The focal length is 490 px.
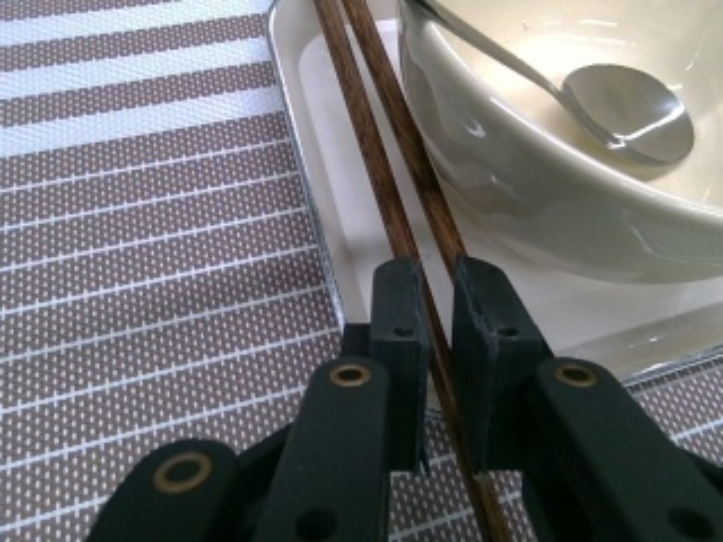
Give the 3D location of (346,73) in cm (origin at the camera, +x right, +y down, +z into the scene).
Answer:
(-0.4, -5.9, 14.5)

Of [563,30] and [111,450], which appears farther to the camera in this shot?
[563,30]

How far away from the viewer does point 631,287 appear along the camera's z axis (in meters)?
0.135

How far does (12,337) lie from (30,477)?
35mm

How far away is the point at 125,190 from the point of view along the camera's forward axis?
14.4cm

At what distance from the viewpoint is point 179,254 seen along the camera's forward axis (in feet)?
0.447

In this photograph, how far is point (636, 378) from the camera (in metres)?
0.125

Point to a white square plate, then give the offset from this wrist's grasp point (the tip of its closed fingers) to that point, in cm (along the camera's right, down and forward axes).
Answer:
(358, 213), offset (-1.7, -2.3, 2.9)

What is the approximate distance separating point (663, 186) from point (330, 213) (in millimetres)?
101

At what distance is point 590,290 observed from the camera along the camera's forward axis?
0.440 feet

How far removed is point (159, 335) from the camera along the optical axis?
126 millimetres

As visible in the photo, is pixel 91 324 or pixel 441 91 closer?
pixel 441 91

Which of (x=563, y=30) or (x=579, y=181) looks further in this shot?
(x=563, y=30)

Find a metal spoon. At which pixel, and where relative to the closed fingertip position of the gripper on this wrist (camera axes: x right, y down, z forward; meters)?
(629, 111), offset (0.066, -0.055, 0.032)

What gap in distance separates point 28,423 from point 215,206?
70 millimetres

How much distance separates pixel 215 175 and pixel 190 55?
0.167 feet

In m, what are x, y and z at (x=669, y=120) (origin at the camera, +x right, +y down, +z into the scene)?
(0.095, -0.046, 0.146)

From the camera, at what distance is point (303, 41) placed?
0.548 ft

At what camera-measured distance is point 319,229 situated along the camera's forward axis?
5.51 inches
